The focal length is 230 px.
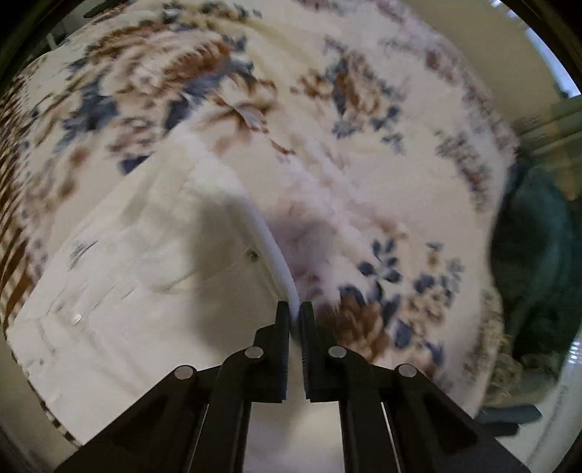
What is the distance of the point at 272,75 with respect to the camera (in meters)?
0.281

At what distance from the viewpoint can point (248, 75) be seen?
269mm

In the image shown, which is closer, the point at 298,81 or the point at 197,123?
the point at 197,123

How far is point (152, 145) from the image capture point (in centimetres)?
21.8

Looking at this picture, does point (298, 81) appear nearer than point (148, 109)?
No

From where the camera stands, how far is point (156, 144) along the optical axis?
8.54 inches

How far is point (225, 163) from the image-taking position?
242 mm

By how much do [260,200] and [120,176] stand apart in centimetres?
17.6

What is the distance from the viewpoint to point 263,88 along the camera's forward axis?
0.273 m

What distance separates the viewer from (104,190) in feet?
0.641

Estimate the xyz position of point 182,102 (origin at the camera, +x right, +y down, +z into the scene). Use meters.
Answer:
(-0.142, -0.178, 0.235)

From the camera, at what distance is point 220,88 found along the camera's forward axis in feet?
0.831

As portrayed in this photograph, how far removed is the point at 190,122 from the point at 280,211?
162 millimetres

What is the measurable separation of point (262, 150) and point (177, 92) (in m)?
0.156

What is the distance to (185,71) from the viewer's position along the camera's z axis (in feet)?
0.788

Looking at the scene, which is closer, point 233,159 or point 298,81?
point 233,159

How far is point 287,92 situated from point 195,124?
0.469 feet

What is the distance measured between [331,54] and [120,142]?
15.04 inches

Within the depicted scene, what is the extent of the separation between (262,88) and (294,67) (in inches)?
3.25

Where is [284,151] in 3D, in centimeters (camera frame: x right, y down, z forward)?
(-0.8, -10.7, 26.9)

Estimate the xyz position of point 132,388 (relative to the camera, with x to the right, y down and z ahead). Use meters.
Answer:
(-0.177, 0.164, 0.158)
